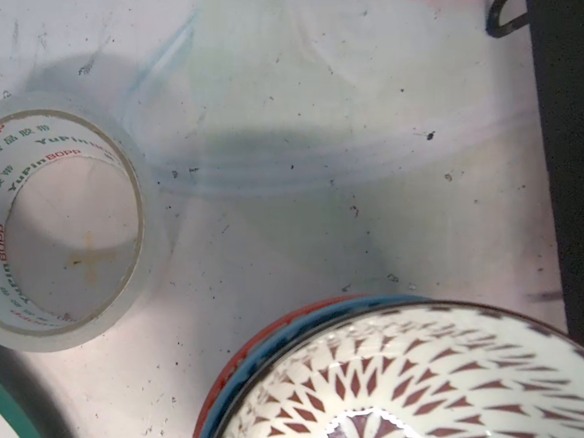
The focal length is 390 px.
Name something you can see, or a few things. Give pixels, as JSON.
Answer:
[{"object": "clear tape roll", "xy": [41, 229]}]

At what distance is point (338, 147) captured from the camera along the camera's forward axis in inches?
8.11

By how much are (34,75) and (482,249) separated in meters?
0.226

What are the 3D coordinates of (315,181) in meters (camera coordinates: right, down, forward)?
(0.008, -0.015, 0.201)

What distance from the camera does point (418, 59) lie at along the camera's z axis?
219 mm

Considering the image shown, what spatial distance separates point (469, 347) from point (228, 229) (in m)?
0.106

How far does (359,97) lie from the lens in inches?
8.32

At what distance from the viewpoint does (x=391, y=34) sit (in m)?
0.219

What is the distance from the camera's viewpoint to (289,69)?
207mm

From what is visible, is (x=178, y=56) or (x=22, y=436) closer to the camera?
(x=22, y=436)

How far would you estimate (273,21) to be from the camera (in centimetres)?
20.9

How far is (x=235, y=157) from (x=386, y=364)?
0.109 metres

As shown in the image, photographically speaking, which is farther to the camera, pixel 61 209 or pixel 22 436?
pixel 61 209

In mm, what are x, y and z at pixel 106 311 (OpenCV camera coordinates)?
(-67, 31, 130)

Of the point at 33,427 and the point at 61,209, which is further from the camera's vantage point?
the point at 61,209

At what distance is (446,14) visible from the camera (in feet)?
0.736

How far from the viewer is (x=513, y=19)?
0.221 m

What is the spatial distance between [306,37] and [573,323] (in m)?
0.156
